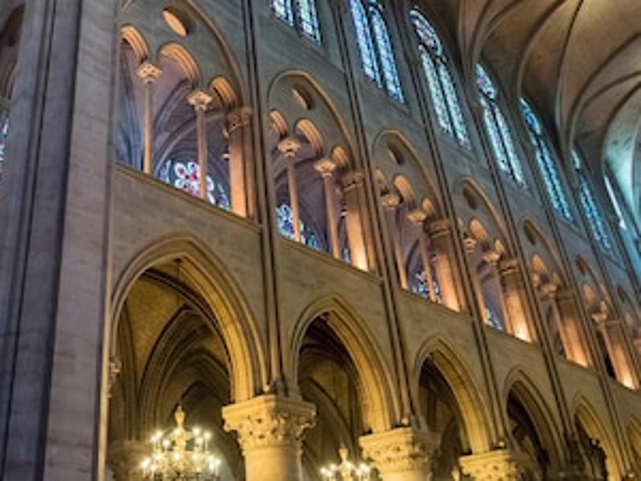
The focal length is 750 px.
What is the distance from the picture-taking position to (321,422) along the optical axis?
19.4 metres

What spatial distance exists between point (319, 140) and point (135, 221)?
5660 millimetres

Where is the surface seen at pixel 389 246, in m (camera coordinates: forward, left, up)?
(13.79, -1.16, -0.09)

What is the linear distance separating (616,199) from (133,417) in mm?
20239

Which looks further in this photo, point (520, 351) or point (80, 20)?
point (520, 351)

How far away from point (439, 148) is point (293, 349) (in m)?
8.31

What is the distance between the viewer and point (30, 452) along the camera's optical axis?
676 centimetres

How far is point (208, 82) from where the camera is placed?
465 inches

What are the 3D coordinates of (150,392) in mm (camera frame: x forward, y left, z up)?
(14343, 3255, -2892)

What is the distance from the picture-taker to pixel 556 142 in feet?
83.9

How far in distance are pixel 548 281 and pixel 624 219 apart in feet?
32.0

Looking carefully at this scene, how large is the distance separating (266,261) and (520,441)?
1066 centimetres

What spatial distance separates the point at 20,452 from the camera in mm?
6742

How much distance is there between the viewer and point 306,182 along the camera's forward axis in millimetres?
20214

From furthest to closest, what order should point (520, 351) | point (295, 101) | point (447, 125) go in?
point (447, 125) → point (520, 351) → point (295, 101)

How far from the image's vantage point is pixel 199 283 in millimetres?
10221

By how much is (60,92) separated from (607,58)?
21194 mm

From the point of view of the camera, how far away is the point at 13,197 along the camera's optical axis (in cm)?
795

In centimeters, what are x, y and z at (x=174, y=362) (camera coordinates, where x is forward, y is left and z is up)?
(1481, 290, -239)

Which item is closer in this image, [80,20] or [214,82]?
[80,20]

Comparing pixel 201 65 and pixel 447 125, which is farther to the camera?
pixel 447 125

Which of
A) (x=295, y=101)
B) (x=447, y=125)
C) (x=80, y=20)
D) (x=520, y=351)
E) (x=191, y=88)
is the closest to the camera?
(x=80, y=20)

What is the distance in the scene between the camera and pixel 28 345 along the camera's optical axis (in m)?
7.16
